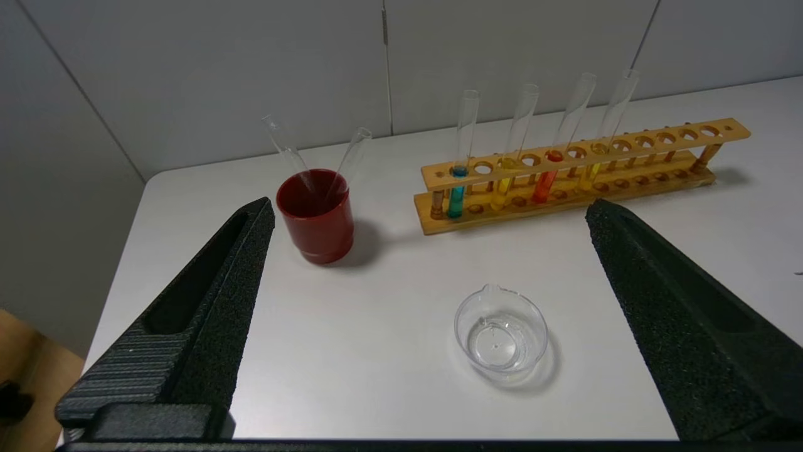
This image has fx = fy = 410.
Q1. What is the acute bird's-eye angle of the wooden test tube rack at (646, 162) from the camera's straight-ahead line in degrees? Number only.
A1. 82

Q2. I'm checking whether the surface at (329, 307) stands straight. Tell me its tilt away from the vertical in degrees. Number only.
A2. 90

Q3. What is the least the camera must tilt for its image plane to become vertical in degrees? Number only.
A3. 50

